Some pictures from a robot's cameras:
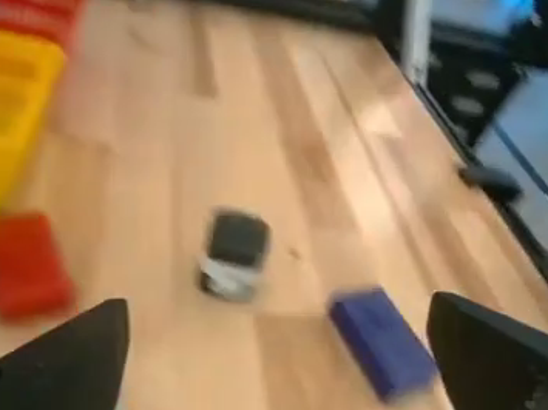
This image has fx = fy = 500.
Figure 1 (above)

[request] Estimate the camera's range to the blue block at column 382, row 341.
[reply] 0.270 meters
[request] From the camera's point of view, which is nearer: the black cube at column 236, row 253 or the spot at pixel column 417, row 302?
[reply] the black cube at column 236, row 253
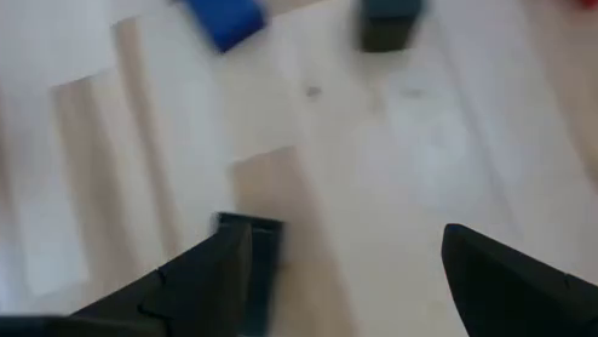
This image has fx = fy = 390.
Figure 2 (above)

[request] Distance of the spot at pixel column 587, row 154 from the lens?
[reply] 0.193 meters
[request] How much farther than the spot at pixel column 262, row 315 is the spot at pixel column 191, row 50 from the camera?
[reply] 0.039 meters
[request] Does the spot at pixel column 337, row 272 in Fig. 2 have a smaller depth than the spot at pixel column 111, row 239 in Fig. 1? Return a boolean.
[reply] true
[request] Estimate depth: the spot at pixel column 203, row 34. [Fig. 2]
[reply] 0.212 meters
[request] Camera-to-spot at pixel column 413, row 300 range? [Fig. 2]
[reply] 0.192 meters
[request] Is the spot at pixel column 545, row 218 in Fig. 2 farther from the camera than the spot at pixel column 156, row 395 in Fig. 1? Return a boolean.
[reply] false
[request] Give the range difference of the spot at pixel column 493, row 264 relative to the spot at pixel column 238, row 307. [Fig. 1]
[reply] 0.098 meters
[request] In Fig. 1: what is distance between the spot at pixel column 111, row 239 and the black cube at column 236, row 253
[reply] 0.083 meters
